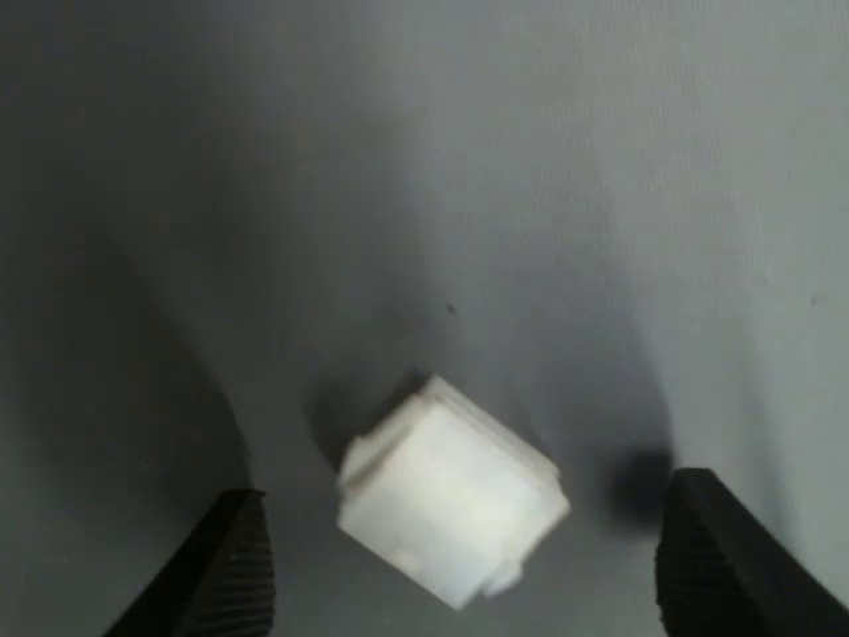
The real width of the white terminal is roughly 3 cm.
In this image, the depth of the white terminal is roughly 12 cm.
